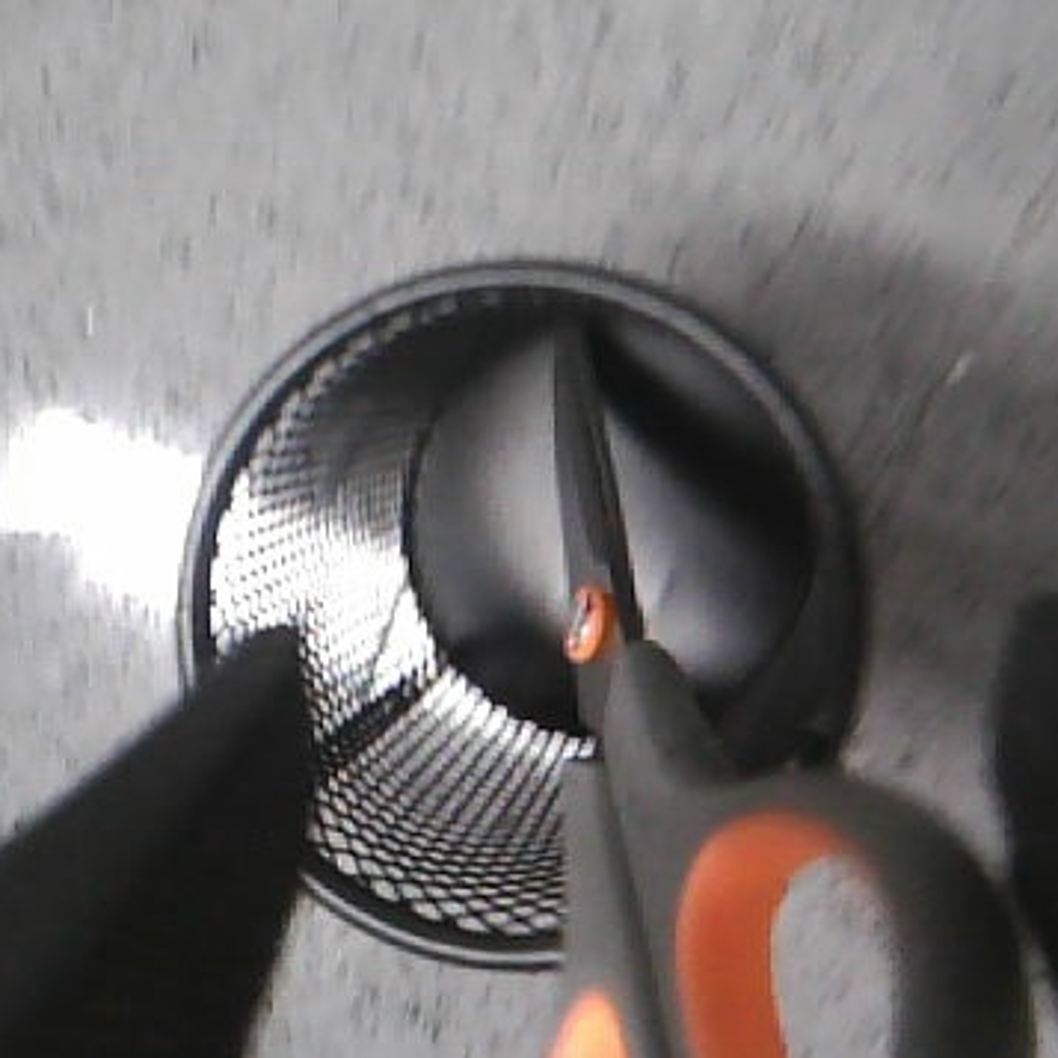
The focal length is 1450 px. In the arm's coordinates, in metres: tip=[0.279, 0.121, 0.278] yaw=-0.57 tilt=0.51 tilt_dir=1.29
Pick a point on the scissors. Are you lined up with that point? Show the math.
Scissors: at (689, 852)
Spot straight below the gripper: (671, 719)
Gap right in the image: about 0.005 m
Gap up in the image: about -0.004 m
Image right, in the arm's axes = (cos(yaw), sin(yaw)) = (cos(-0.57), sin(-0.57)) = (0.842, -0.540)
Image up, in the arm's axes = (-sin(yaw), cos(yaw)) = (0.540, 0.842)
Move = gap right * image right + gap up * image up = 0.005 * (0.842, -0.540) + (-0.004) * (0.540, 0.842) = (0.002, -0.006) m
Target = tip + move = (0.279, 0.121) + (0.002, -0.006) = (0.281, 0.115) m
Distance to move = sqrt(0.002^2 + (-0.006)^2) = 0.006 m
Lined up (within 0.02 m)? 0.006 < 0.02, so yes
